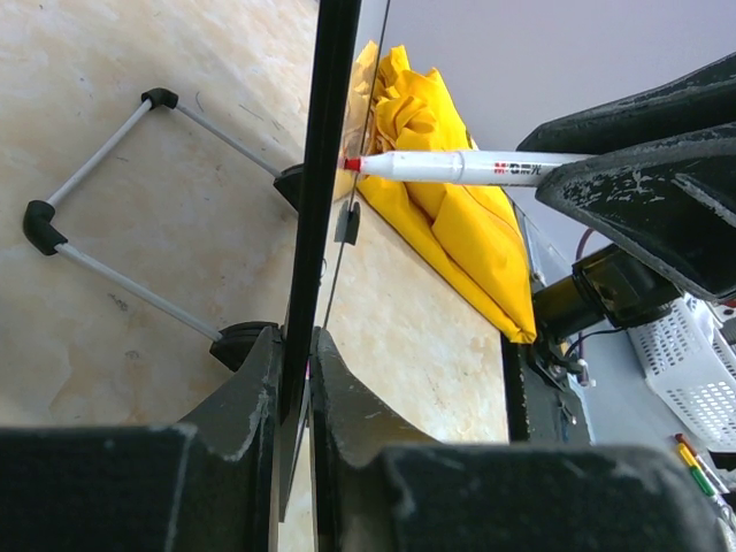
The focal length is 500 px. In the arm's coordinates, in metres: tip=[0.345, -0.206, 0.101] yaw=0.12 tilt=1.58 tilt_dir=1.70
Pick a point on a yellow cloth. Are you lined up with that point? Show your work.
Yellow cloth: at (454, 221)
Where the gripper would land if lowered vertically: (164, 439)
Gap right in the picture ~ 0.218 m
Gap up in the picture ~ 0.246 m
Picture right, in the arm's axes = (cos(yaw), sin(yaw)) = (cos(0.12), sin(0.12)) = (0.993, 0.120)
Picture up, in the arm's axes = (-sin(yaw), cos(yaw)) = (-0.120, 0.993)
Move = gap right * picture right + gap up * picture up = 0.218 * (0.993, 0.120) + 0.246 * (-0.120, 0.993) = (0.187, 0.270) m
New position = tip + move = (0.345, -0.206) + (0.187, 0.270) = (0.532, 0.064) m
Length of the move = sqrt(0.187**2 + 0.270**2) = 0.328 m
Lined up (within 0.02 m)? 0.328 >= 0.02, so no
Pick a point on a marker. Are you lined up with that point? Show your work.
Marker: at (472, 167)
Where the gripper would land if lowered vertically: (164, 439)
Gap right in the picture ~ 0.016 m
Gap up in the picture ~ 0.032 m
Picture right, in the arm's axes = (cos(yaw), sin(yaw)) = (cos(0.12), sin(0.12)) = (0.993, 0.120)
Picture up, in the arm's axes = (-sin(yaw), cos(yaw)) = (-0.120, 0.993)
Move = gap right * picture right + gap up * picture up = 0.016 * (0.993, 0.120) + 0.032 * (-0.120, 0.993) = (0.012, 0.034) m
New position = tip + move = (0.345, -0.206) + (0.012, 0.034) = (0.357, -0.172) m
Length of the move = sqrt(0.012**2 + 0.034**2) = 0.036 m
Lined up (within 0.02 m)? 0.036 >= 0.02, so no
